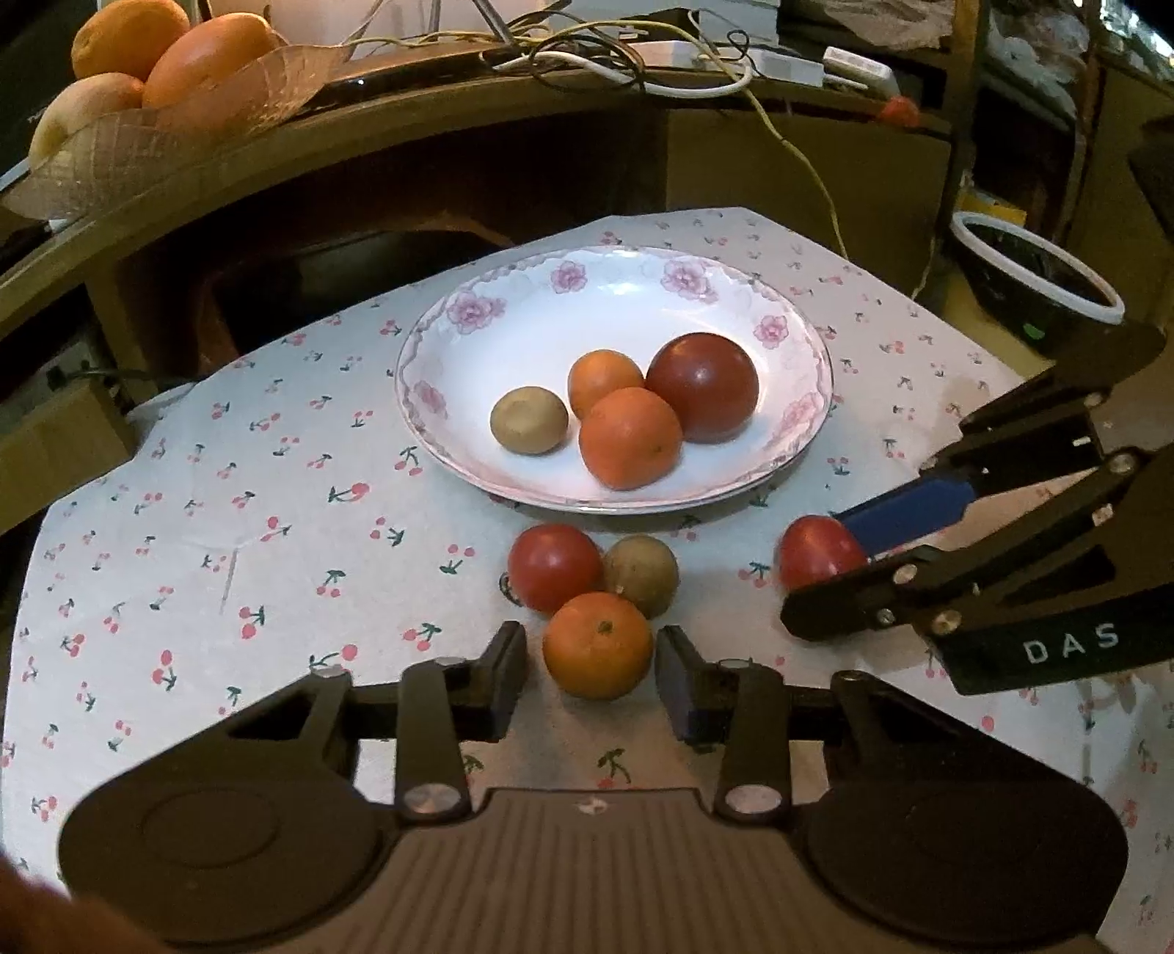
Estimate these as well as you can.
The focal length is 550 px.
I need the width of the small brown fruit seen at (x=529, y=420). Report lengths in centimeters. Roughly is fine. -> I'd say 3 centimeters.
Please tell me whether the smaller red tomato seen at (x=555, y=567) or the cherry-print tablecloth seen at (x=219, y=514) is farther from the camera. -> The cherry-print tablecloth is further away.
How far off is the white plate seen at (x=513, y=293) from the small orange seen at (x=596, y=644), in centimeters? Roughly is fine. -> It comes to 19 centimeters.
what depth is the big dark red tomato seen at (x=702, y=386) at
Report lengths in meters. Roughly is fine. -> Depth: 0.19 meters.
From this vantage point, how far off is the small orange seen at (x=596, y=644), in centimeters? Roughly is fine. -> Roughly 14 centimeters from the viewpoint.
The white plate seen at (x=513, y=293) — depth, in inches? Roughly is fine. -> Somewhere near 10 inches.
